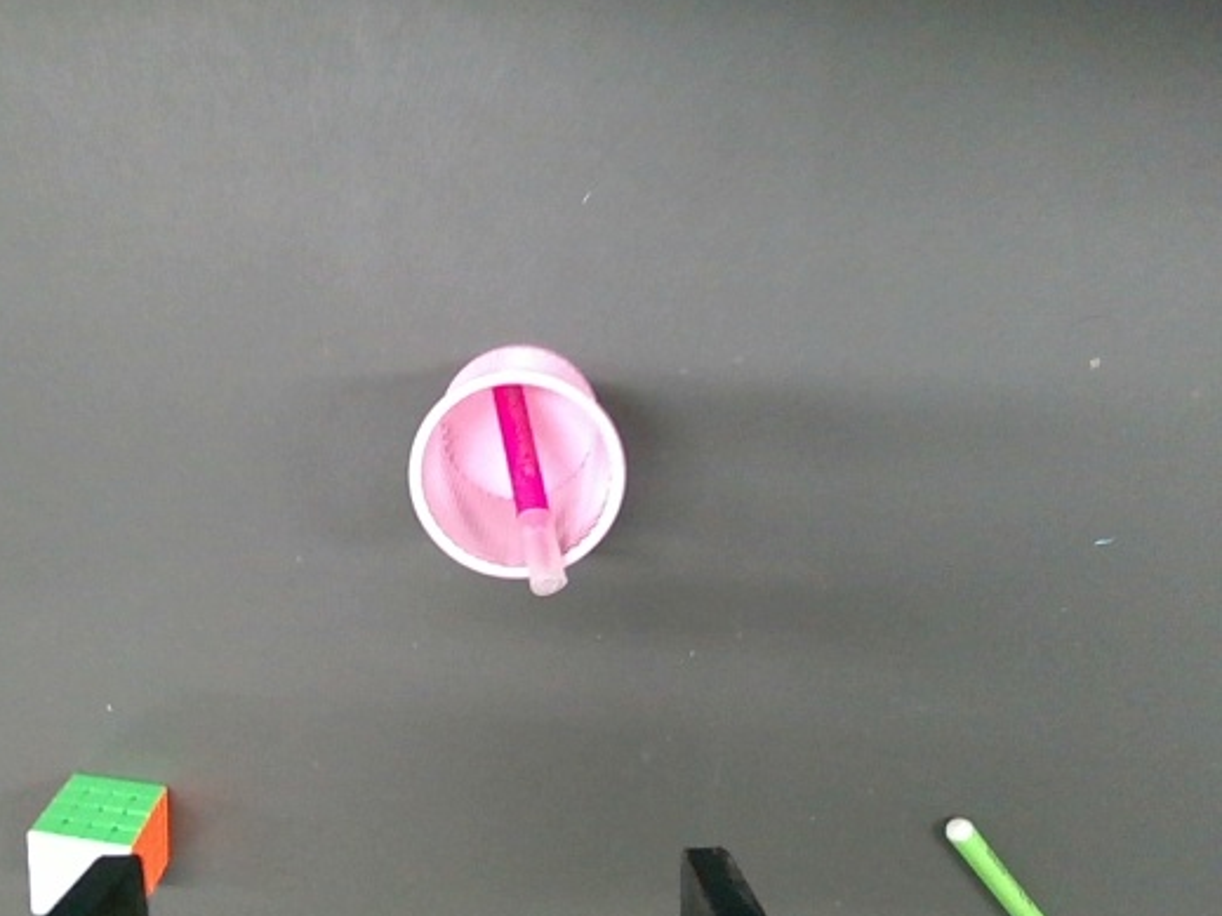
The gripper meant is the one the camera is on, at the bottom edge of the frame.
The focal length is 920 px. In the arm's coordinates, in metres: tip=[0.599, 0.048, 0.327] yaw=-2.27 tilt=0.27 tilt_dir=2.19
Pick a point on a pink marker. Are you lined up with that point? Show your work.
Pink marker: at (540, 533)
Going straight down, the gripper lands at: (498, 467)
Offset right in the image ≈ 0.022 m
Offset up in the image ≈ -0.008 m
Image right, in the arm's axes = (cos(yaw), sin(yaw)) = (cos(-2.27), sin(-2.27)) = (-0.644, -0.765)
Image up, in the arm's axes = (-sin(yaw), cos(yaw)) = (0.765, -0.644)
Move = offset right · image right + offset up · image up = 0.022 · (-0.644, -0.765) + (-0.008) · (0.765, -0.644) = (-0.020, -0.012) m
Goal = tip + move = (0.599, 0.048) + (-0.020, -0.012) = (0.579, 0.036) m
Distance to move = √((-0.020)² + (-0.012)²) = 0.023 m
Lined up (within 0.02 m)? 0.023 ≥ 0.02, so no
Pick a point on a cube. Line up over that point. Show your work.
Cube: at (100, 815)
Going straight down, the gripper lands at: (498, 467)
Offset right in the image ≈ -0.234 m
Offset up in the image ≈ -0.202 m
Image right, in the arm's axes = (cos(yaw), sin(yaw)) = (cos(-2.27), sin(-2.27)) = (-0.644, -0.765)
Image up, in the arm's axes = (-sin(yaw), cos(yaw)) = (0.765, -0.644)
Move = offset right · image right + offset up · image up = -0.234 · (-0.644, -0.765) + (-0.202) · (0.765, -0.644) = (-0.004, 0.309) m
Goal = tip + move = (0.599, 0.048) + (-0.004, 0.309) = (0.595, 0.357) m
Distance to move = √((-0.004)² + 0.309²) = 0.309 m
Lined up to begin with (within 0.02 m)? 0.309 ≥ 0.02, so no
